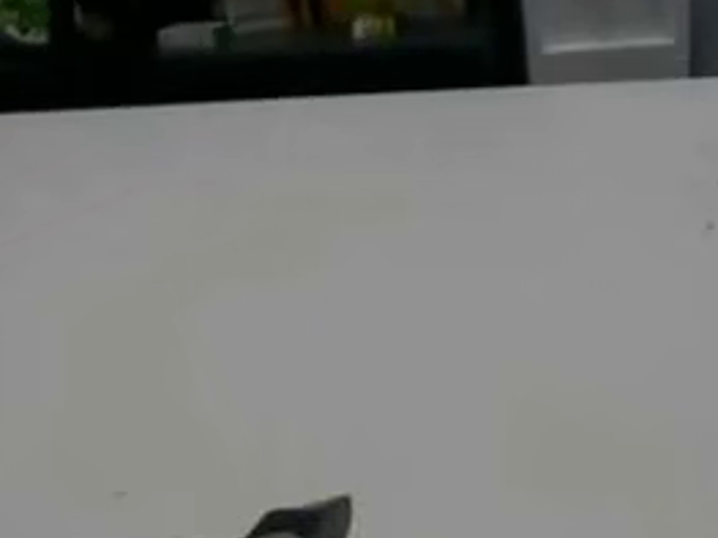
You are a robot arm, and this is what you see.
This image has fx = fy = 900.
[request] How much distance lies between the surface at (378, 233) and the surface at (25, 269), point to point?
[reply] 19.1 cm
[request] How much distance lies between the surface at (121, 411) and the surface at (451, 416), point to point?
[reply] 14.0 cm
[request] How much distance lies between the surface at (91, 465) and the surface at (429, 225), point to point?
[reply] 20.0 cm
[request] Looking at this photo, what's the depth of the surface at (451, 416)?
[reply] 34.0 cm
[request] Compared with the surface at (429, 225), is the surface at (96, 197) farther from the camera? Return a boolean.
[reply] true
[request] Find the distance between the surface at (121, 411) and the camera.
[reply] 38.7 cm
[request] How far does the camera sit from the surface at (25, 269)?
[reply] 51.2 cm
